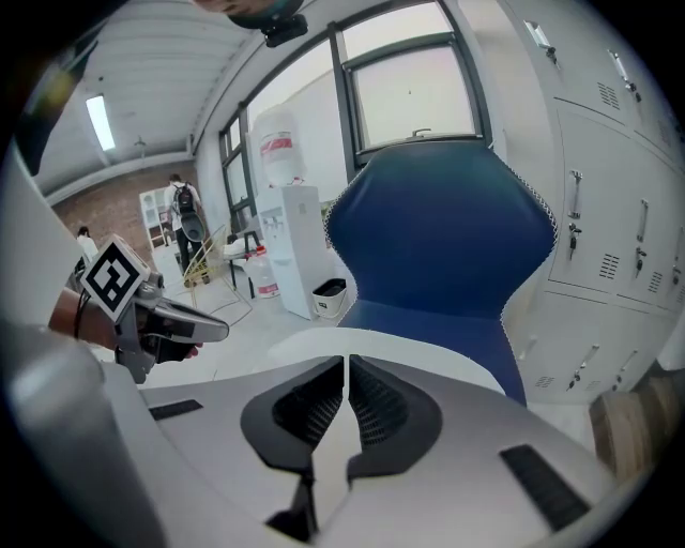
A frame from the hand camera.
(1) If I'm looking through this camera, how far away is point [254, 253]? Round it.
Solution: About 115 cm.
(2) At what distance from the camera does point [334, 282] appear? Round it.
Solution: About 120 cm.
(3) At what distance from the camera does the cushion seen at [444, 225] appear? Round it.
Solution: About 28 cm.
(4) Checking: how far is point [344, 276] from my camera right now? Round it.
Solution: About 121 cm.
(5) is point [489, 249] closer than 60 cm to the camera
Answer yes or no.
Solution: Yes.
